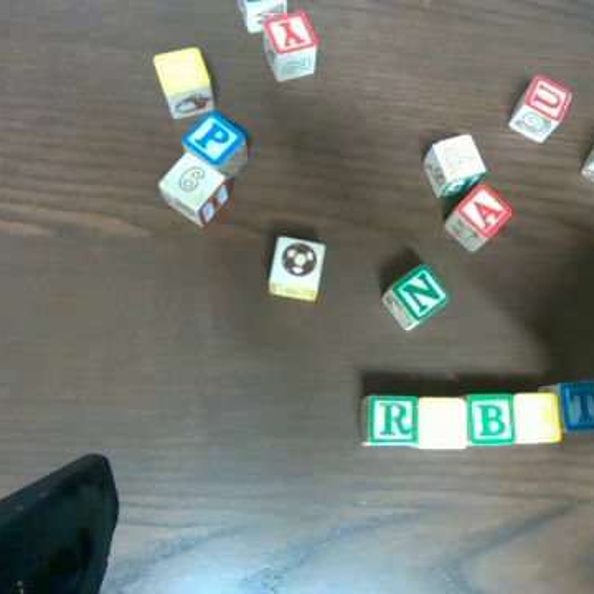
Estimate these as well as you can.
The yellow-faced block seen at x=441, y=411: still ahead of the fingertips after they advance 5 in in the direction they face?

Yes.

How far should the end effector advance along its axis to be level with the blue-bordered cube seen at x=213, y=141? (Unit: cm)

27.7 cm.

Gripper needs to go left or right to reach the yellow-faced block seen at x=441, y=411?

Right.

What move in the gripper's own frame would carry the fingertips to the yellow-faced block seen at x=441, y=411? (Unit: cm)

Right by 4.4 cm, down by 13.1 cm and forward by 18.8 cm.

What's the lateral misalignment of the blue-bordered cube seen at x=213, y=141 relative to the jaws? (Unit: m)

Left by 0.099 m.

